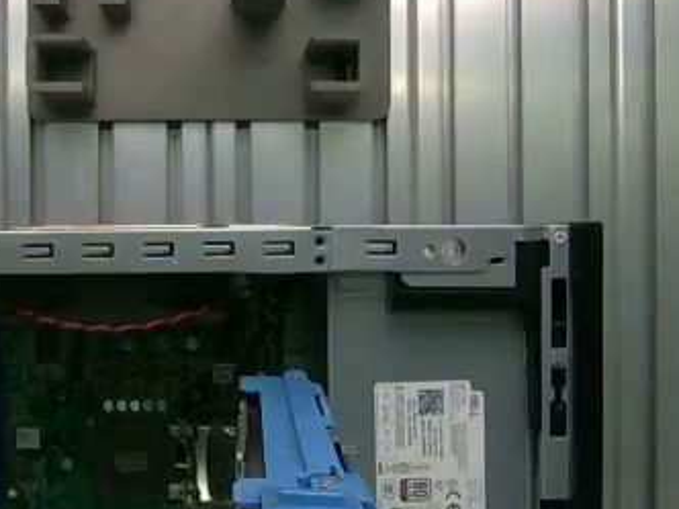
<question>How far does the motherboard near [80, 458] lie from the point of view of this shot? I need it in meters. Digits only.</question>
<answer>0.440</answer>
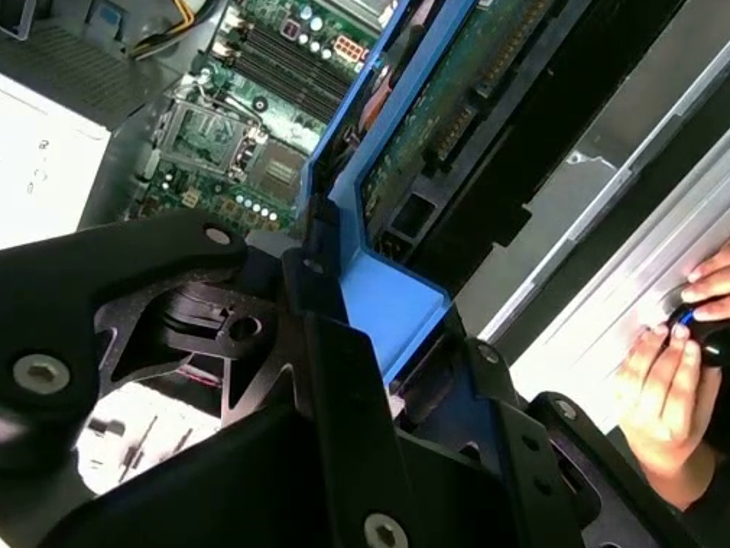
<question>How far does the disk near [482, 71] lie from the point of view of this shot? I need it in meters. Digits only.</question>
<answer>0.123</answer>
